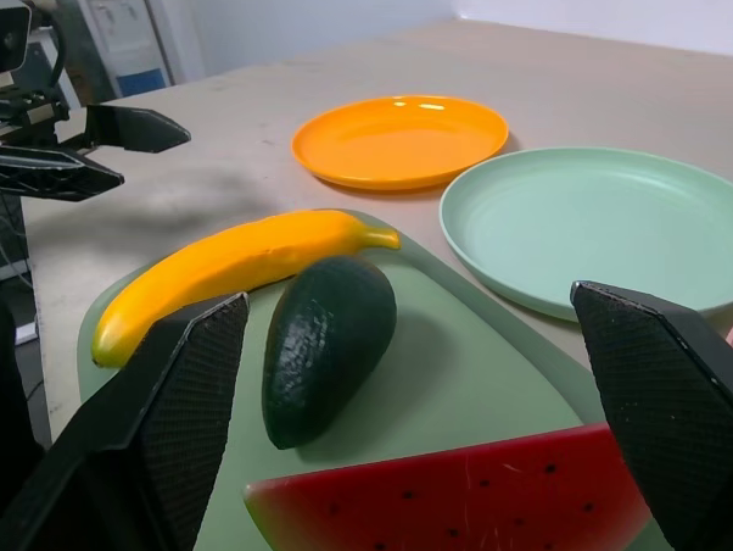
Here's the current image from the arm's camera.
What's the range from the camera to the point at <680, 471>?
6.8 cm
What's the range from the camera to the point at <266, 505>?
12.1 cm
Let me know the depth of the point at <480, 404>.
21.9 cm
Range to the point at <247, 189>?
41.6 cm
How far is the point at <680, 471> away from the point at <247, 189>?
39.2 cm
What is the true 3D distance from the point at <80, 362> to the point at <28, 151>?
12.2 cm
